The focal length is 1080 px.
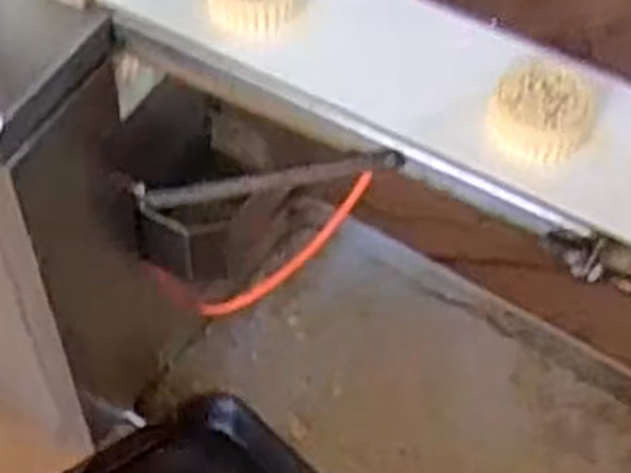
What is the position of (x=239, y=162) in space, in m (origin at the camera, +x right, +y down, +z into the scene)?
(-0.080, -0.078, 1.129)

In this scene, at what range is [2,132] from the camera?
0.77 meters

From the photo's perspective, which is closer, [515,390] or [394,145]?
[394,145]

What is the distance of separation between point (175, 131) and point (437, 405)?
52.8 centimetres

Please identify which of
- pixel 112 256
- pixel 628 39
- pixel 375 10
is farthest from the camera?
pixel 628 39

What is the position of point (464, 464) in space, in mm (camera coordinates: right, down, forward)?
(180, 276, 1310)

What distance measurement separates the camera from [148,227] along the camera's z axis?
1.05m

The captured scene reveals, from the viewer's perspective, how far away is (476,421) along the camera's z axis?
4.410 feet

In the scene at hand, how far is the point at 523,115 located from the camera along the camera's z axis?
752mm

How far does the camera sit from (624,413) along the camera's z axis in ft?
4.37

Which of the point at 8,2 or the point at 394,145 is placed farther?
the point at 8,2

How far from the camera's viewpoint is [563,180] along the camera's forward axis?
744mm

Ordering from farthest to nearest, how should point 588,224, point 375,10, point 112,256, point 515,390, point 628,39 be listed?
1. point 628,39
2. point 515,390
3. point 112,256
4. point 375,10
5. point 588,224

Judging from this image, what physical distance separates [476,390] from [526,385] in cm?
6.2

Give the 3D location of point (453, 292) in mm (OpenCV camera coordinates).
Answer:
(187, 76, 1475)

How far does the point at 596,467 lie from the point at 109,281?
0.63 metres

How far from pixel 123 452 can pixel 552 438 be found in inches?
26.68

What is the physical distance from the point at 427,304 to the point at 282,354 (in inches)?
8.26

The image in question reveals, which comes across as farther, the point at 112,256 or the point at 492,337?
the point at 492,337

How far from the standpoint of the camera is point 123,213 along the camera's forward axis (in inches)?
40.20

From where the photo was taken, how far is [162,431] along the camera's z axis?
2.663 feet

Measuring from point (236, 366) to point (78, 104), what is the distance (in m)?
0.61

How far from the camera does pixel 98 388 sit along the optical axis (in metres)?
1.12
